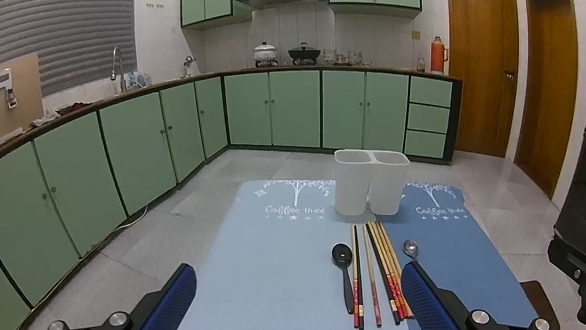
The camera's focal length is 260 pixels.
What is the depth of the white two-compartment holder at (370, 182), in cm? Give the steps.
Actual size ≈ 14.5 cm
Opposite edges: (334, 184), (403, 187)
Size in the image = sqrt((403 - 334)^2 + (187 - 184)^2) = 69 px
Depth = focal length * actual size / size in the image = 260 * 14.5 / 69 = 54.6 cm
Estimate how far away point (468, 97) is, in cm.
211.2
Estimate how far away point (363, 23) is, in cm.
207.4
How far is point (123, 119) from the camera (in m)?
1.203
